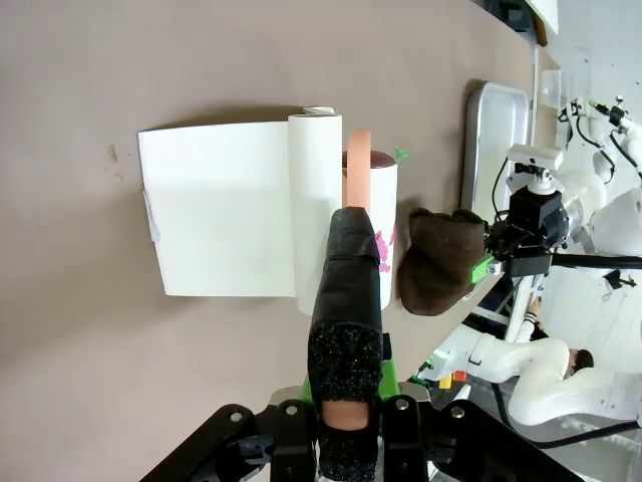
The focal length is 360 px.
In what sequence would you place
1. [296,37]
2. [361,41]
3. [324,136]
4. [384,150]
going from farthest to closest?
[384,150], [361,41], [296,37], [324,136]

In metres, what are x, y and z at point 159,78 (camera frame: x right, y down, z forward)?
(-0.091, -0.095, 0.177)

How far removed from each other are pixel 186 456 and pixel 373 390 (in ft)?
0.17

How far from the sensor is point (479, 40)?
453mm

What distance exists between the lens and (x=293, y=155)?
0.17m

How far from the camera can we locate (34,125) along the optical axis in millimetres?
134

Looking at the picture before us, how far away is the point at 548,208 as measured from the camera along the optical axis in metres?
0.40

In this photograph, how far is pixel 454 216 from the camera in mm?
386

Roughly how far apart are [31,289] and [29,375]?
2.20 inches

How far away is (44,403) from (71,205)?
0.419ft

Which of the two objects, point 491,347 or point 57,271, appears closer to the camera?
point 57,271

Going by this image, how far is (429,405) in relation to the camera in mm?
102

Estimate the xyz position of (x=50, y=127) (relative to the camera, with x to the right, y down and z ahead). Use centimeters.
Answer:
(-13.6, -6.0, 14.1)

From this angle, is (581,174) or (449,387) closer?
(581,174)

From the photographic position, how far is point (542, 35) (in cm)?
248.0

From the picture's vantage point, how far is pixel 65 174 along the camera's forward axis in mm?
155

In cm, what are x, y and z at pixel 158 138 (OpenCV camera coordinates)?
(-8.8, -5.9, 17.8)

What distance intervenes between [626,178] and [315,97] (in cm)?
306.1

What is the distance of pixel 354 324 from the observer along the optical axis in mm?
87

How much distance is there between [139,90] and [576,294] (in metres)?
3.81

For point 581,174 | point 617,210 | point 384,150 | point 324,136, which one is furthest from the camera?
point 581,174

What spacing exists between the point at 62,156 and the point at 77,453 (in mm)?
202

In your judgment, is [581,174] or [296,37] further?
[581,174]
